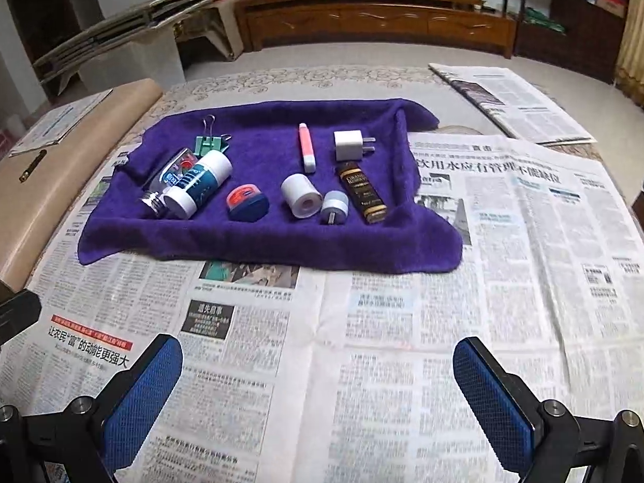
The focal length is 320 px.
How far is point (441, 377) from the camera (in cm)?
19.5
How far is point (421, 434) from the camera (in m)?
0.173
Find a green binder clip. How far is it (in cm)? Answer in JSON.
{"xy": [206, 142], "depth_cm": 36.1}
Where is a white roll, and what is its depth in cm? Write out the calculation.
Position in the image: (304, 200)
Edge pixels: (290, 175), (313, 215)
Span in pixels = √((313 − 290)² + (215 − 175)²) = 46 px
Actual span ≈ 4.1 cm
Depth = focal length × actual span / span in pixels = 320 × 4.1 / 46 = 28.5 cm
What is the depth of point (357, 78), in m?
0.475
